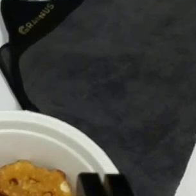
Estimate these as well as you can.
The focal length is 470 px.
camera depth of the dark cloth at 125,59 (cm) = 45.1
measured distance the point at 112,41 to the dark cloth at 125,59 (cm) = 2.5
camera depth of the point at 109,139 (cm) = 40.1
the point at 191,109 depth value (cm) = 43.0
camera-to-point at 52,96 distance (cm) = 41.7
